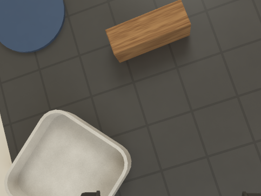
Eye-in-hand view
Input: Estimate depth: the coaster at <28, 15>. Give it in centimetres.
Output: Maybe 33.7 centimetres.
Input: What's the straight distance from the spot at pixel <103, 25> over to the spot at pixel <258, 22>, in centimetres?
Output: My estimate is 16.3 centimetres.
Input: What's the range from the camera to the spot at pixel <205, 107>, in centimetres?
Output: Maybe 29.4 centimetres.
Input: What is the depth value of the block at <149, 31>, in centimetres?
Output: The depth is 28.2 centimetres.
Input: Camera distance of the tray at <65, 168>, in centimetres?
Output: It's roughly 30.5 centimetres from the lens.
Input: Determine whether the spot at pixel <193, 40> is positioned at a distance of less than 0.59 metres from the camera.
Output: Yes.
